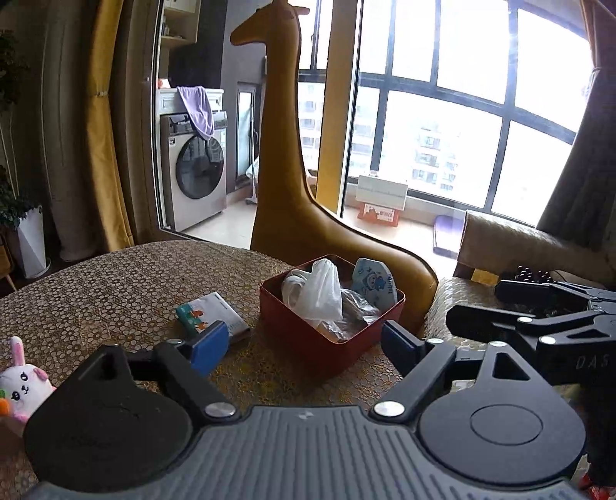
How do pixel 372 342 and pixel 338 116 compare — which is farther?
pixel 338 116

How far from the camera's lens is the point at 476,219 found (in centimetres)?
70.4

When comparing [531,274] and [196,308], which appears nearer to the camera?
[196,308]

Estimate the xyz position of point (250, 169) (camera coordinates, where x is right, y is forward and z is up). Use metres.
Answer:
(-0.517, 2.614, 0.821)

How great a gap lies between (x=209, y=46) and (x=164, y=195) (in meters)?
1.279

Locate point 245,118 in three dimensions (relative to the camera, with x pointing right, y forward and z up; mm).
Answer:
(-538, 2340, 1234)

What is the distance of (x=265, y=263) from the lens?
0.645 m

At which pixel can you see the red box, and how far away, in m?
[308, 338], 0.399 m

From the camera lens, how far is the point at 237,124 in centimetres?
225.8

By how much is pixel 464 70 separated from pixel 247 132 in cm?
202.3

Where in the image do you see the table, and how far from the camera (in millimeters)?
(116, 277), 544 millimeters

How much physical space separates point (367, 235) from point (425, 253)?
1247mm

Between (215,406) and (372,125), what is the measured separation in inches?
102.56

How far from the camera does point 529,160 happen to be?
183.5 centimetres

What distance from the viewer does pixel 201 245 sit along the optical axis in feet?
2.288

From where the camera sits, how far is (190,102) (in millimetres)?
1604

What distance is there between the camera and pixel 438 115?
2.028 meters

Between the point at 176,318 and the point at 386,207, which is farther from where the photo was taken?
the point at 386,207

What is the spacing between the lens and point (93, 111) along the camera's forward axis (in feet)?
3.489
